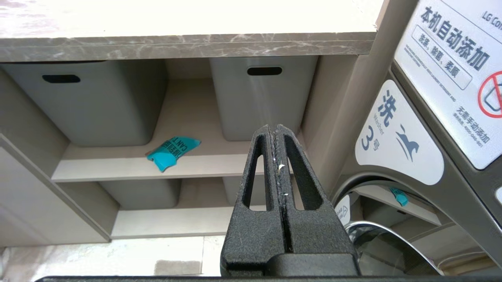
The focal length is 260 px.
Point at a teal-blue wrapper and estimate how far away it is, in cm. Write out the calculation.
Position in the image: (164, 156)
Edges: (155, 163), (190, 138)
Size in the image = sqrt((190 - 155)^2 + (163 - 138)^2) = 43 px
Real size: about 12.3 cm
Distance = focal length * real size / size in the image = 260 * 12.3 / 43 = 74.4 cm
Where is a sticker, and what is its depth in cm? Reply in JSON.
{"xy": [396, 147], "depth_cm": 32.2}
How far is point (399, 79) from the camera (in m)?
0.312
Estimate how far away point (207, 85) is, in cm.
95.0
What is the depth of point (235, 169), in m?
0.715
